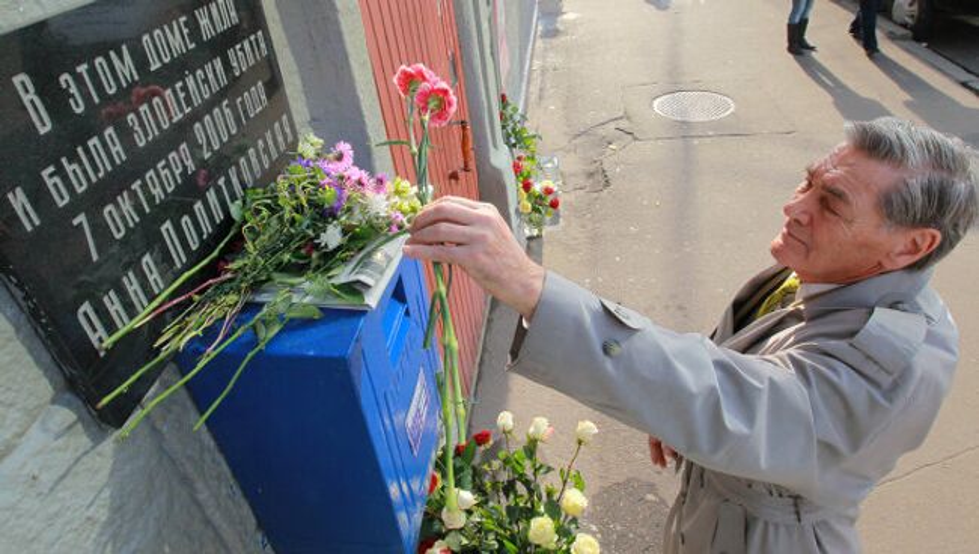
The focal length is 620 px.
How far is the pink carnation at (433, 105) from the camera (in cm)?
131.3
